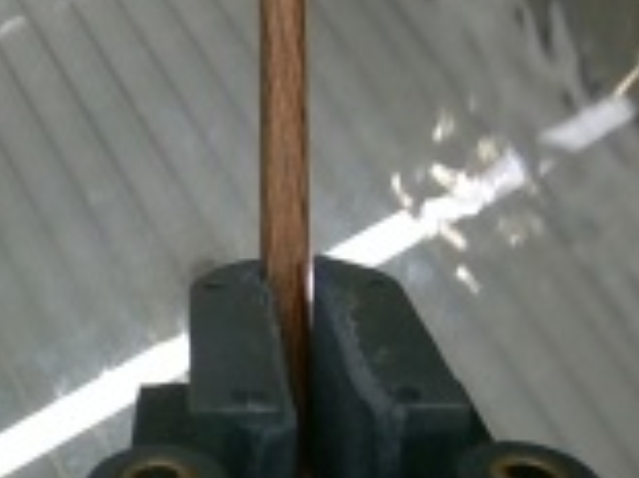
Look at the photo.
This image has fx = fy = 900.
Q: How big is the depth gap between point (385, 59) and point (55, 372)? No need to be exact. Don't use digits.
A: Three centimetres.
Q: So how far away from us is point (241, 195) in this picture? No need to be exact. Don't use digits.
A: Twenty centimetres.
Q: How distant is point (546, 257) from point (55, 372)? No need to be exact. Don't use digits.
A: Eleven centimetres.
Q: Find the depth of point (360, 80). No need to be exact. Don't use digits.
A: Twenty-one centimetres.
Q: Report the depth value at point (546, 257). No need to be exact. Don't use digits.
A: Twenty centimetres.
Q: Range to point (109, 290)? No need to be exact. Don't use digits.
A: Nineteen centimetres.
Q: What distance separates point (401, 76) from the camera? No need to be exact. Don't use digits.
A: Twenty-one centimetres.
